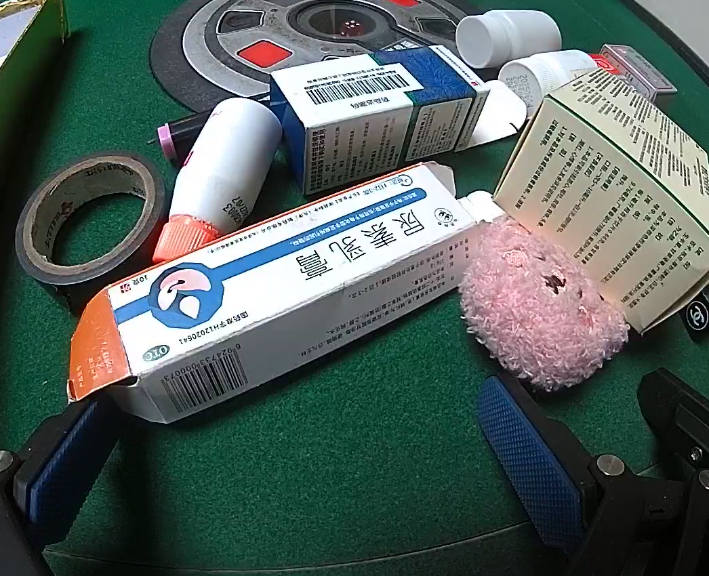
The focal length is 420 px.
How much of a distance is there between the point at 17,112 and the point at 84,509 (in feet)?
0.60

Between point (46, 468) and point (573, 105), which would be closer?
point (46, 468)

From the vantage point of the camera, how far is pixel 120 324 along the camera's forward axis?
9.7 centimetres

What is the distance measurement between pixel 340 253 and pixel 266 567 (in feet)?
0.29

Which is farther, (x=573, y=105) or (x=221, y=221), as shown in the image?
(x=221, y=221)

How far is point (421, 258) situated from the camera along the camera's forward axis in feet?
0.40

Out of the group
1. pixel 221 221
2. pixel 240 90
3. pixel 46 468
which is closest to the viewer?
pixel 46 468

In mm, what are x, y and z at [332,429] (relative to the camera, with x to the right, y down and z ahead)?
(-5, 39, 111)

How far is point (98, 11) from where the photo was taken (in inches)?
8.41

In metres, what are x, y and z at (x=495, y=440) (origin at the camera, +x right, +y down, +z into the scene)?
(0.039, 0.042, 0.106)

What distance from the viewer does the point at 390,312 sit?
125 mm

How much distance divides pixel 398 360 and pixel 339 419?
0.03m

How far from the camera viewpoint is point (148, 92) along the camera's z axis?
0.549 ft

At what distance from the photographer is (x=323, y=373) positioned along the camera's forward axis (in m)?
0.12

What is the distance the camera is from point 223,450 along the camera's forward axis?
0.10m

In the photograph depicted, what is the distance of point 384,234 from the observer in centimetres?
12.0

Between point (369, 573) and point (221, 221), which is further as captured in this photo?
point (221, 221)

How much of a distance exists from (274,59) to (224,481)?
0.18 m

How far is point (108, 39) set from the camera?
0.628 ft

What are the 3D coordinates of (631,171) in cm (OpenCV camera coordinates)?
(7.4, -2.9, 9.0)

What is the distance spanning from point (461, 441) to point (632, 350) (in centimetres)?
7.9

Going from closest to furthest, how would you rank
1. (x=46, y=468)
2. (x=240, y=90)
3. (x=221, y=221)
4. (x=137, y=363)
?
(x=46, y=468) → (x=137, y=363) → (x=221, y=221) → (x=240, y=90)

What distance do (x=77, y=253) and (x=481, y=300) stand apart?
0.445ft
